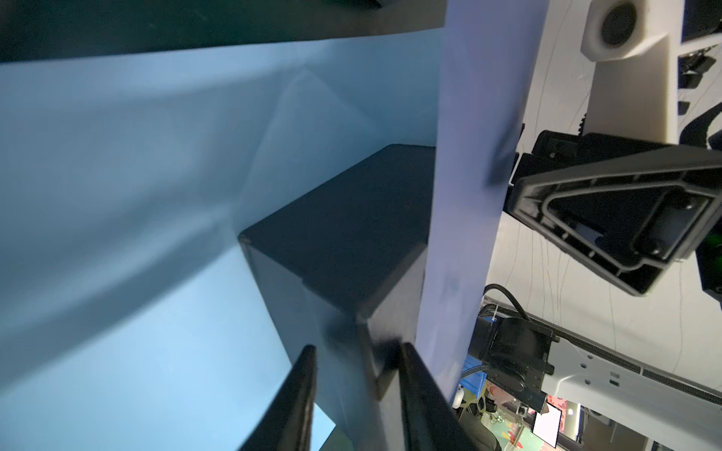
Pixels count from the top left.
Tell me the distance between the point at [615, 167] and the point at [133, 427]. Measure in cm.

22.9

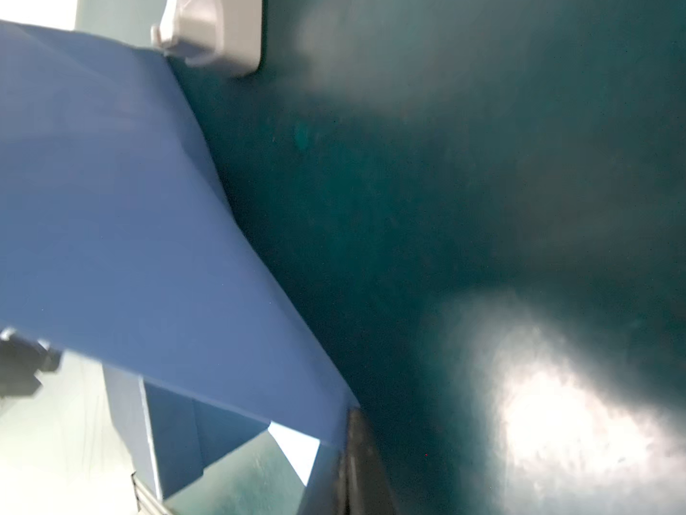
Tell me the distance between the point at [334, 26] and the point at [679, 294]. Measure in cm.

15.8

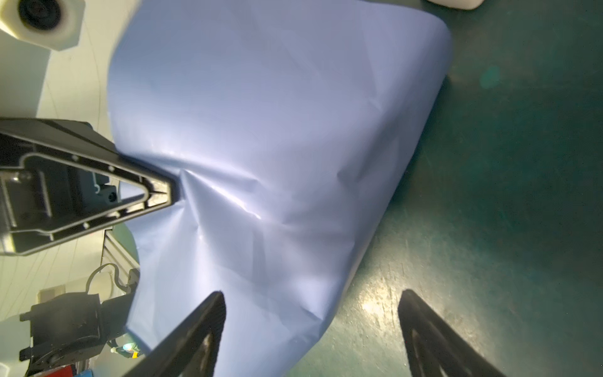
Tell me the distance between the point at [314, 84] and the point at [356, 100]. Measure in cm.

2.2

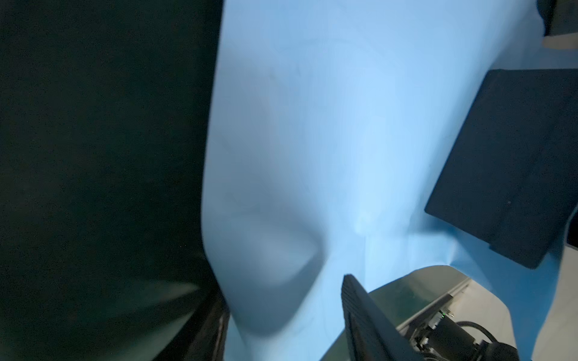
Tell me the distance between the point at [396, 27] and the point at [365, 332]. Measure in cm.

10.2

